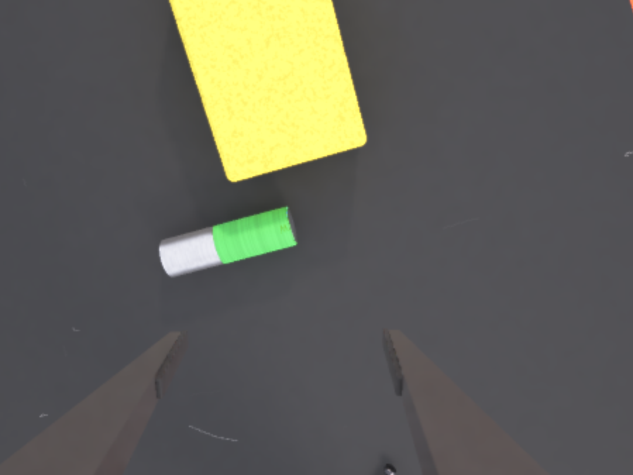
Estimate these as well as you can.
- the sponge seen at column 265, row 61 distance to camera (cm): 21.7
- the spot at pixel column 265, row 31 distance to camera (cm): 21.4
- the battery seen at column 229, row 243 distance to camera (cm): 25.4
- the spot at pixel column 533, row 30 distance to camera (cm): 24.6
